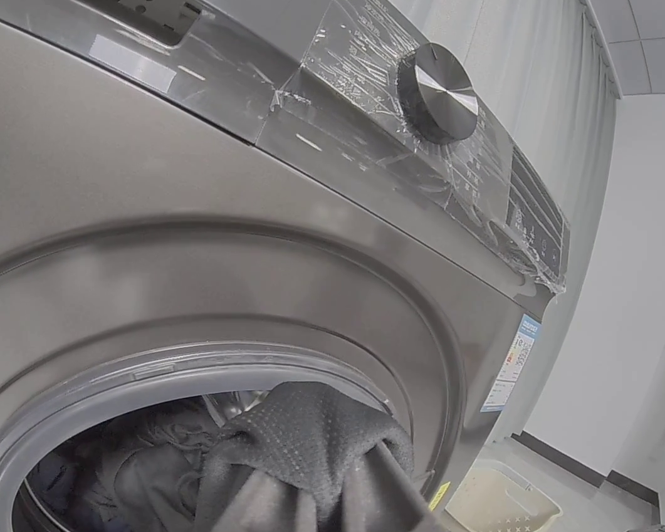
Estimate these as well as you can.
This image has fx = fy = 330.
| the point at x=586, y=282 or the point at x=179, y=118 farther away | The point at x=586, y=282. |
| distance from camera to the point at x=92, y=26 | 86 mm. |
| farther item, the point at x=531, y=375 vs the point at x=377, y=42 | The point at x=531, y=375. |
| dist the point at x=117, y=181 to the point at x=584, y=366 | 2607 mm. |
